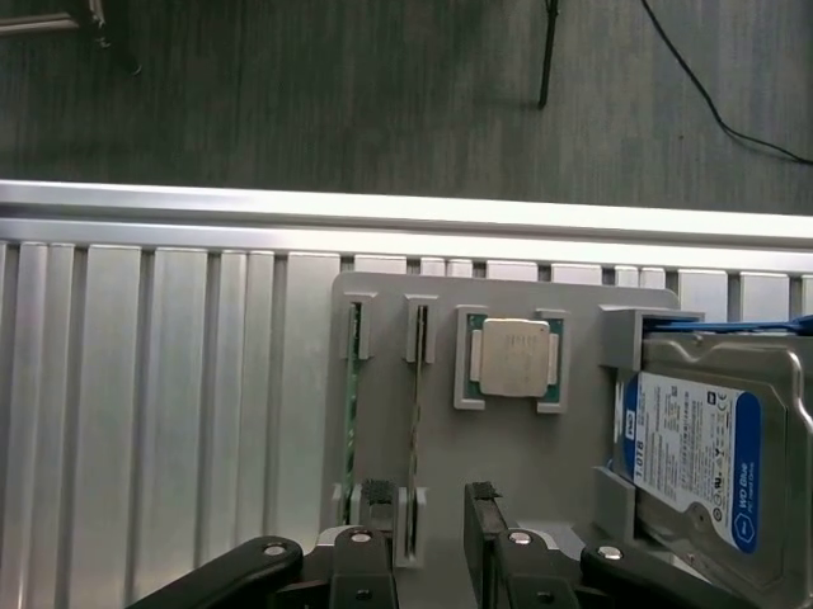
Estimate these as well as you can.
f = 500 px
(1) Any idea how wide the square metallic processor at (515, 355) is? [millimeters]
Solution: Just about 39 mm.
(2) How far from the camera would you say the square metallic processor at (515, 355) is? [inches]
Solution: Close to 11.0 in.
